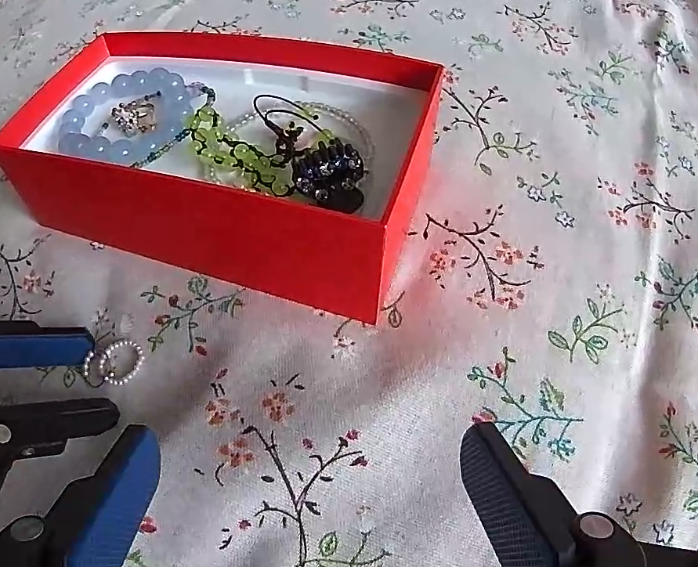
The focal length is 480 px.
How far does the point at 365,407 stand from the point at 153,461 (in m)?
0.07

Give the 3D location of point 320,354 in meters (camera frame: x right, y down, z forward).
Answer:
(-0.010, 0.025, 0.167)

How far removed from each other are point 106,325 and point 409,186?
5.02 inches

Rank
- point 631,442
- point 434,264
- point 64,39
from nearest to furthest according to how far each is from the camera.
point 631,442, point 434,264, point 64,39

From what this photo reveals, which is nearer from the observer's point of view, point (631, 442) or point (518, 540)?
point (518, 540)

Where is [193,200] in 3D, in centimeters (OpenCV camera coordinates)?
(-5.0, -2.7, 14.9)

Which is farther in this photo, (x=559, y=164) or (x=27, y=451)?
(x=559, y=164)

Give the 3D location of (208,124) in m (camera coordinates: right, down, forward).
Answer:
(-0.052, -0.060, 0.169)

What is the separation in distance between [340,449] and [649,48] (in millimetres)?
328

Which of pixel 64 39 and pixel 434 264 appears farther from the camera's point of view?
pixel 64 39

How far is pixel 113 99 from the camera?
200mm

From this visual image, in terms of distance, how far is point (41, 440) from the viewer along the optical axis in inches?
5.17

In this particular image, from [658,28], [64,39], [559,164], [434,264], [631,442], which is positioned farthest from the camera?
[64,39]

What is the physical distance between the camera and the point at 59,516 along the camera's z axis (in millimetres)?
69

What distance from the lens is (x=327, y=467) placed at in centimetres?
14.5

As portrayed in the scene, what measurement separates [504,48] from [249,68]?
6.52 inches

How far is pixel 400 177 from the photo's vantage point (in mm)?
143

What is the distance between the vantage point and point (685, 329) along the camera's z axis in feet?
0.58

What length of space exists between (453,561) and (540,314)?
99 mm

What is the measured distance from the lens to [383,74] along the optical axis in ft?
0.62

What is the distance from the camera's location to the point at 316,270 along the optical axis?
160 mm

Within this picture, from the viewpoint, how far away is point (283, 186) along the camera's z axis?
0.17 m

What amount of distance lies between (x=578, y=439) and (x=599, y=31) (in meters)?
0.28
